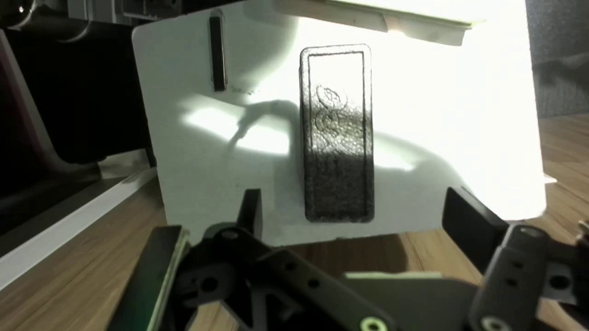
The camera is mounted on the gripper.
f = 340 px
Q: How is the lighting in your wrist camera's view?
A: The lighting is uneven, with strong glare in some places and deep shadows in others.
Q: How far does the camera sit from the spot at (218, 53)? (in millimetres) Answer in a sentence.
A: The camera is separated from the spot at (218, 53) by 275 mm.
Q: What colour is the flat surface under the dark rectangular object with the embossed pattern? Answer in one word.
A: White
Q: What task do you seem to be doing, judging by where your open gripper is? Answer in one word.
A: Grasping
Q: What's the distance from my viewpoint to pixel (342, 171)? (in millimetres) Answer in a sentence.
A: From the lens, pixel (342, 171) is about 256 mm away.
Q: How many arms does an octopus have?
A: An octopus has eight arms.
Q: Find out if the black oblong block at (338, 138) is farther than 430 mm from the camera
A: No
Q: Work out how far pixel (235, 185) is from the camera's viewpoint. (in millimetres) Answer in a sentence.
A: The estimated depth of pixel (235, 185) from the camera is 287 mm.
